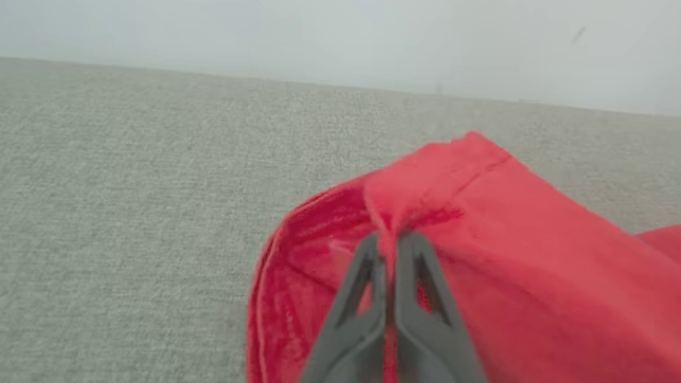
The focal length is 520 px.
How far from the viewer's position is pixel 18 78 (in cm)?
29.6

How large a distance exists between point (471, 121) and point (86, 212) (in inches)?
8.24

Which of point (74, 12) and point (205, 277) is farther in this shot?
point (74, 12)

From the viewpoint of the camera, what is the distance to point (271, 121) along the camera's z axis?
0.897 feet

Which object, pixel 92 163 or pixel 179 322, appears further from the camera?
pixel 92 163

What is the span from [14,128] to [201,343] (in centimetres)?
15.9

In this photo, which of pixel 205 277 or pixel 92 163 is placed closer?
pixel 205 277

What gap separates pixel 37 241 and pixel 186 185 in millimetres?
57

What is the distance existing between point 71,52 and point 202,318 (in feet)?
1.375

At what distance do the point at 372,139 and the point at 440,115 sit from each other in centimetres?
6.2

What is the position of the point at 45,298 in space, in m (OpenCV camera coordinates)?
(-0.091, 0.033, 0.162)

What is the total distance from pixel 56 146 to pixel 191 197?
0.072 m

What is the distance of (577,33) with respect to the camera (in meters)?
0.478

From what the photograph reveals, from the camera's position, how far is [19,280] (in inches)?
6.59

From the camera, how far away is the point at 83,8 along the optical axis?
0.470 metres

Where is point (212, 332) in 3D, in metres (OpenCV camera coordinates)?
(-0.039, 0.043, 0.155)

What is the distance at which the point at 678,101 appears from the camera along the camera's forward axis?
0.512 m

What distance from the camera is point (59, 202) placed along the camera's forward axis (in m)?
0.200

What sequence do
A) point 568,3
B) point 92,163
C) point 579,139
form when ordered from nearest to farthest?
1. point 92,163
2. point 579,139
3. point 568,3

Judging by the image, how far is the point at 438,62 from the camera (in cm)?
49.5

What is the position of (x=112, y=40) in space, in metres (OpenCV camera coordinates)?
(-0.203, -0.135, 0.484)

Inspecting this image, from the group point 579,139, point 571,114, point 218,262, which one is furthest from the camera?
point 571,114

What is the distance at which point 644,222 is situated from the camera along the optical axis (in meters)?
0.222
